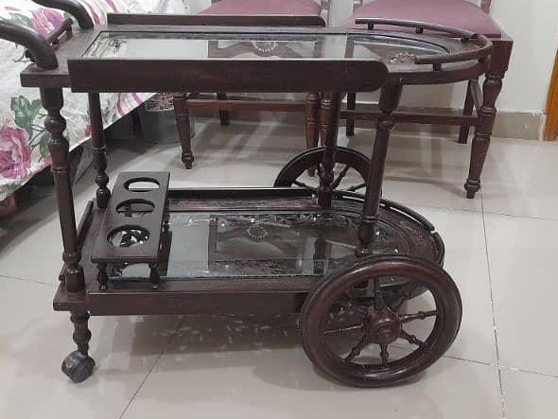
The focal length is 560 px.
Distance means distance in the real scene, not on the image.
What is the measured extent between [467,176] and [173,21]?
1057 millimetres

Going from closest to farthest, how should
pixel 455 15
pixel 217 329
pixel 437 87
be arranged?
pixel 217 329 → pixel 455 15 → pixel 437 87

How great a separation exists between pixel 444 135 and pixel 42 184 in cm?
141

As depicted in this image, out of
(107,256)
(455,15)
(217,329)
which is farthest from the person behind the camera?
(455,15)

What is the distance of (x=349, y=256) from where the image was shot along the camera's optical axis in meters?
1.08

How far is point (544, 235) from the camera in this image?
146 centimetres

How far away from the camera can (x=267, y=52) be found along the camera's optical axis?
0.87 meters

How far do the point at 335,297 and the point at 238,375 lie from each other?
0.25 m

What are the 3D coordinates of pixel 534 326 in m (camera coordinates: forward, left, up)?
(1.14, -0.51, -0.23)

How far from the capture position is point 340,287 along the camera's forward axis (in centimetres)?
90

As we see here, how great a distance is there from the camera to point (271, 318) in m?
1.14

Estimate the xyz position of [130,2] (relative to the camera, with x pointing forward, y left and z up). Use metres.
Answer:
(1.65, 0.45, 0.63)

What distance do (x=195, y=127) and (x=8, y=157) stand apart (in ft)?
3.04

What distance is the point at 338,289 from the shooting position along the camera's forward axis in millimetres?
900

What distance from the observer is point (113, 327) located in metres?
1.11

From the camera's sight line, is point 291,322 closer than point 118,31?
No

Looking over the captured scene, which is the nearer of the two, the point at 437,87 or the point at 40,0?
the point at 40,0

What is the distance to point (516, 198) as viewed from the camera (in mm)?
1644

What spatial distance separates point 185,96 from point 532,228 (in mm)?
1067

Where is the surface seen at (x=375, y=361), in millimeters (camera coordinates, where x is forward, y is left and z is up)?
(1048, -180, -283)

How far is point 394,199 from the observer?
1.62m

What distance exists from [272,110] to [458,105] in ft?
2.48
